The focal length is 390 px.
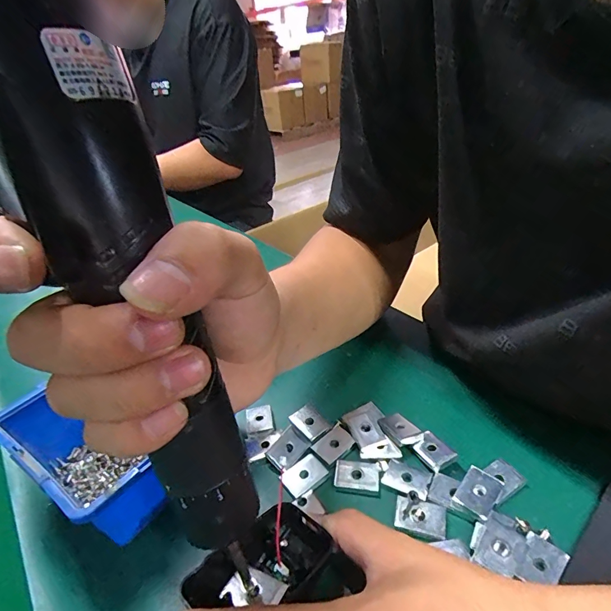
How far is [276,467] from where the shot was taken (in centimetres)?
26.1

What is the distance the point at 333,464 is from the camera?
10.26 inches

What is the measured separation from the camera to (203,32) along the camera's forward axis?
74.9 centimetres

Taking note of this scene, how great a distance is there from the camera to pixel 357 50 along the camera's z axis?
24.7 cm

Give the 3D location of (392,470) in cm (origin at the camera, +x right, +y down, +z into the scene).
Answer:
(5.6, 10.7, 25.3)

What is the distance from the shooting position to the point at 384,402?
30.5cm

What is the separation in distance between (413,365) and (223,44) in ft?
2.455

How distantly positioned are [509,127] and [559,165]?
0.031 metres

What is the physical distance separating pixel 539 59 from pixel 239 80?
736 millimetres

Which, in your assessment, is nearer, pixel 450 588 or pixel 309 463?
pixel 450 588

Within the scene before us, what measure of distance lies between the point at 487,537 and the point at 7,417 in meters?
0.290

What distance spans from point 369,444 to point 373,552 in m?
0.090

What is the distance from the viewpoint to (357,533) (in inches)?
7.51

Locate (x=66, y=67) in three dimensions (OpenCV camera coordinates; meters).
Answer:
(-0.059, -0.059, 0.096)

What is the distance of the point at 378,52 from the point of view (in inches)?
9.11

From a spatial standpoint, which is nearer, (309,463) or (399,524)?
(399,524)

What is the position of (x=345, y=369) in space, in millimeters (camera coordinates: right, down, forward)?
(34, 55, 335)

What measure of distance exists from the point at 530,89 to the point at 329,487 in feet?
0.799

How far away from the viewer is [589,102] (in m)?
0.162

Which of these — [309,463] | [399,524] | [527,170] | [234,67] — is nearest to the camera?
[527,170]

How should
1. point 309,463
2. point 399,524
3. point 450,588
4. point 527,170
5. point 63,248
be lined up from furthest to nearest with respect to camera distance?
point 309,463, point 399,524, point 527,170, point 450,588, point 63,248

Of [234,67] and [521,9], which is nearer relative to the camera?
[521,9]

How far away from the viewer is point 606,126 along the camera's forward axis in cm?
16.0
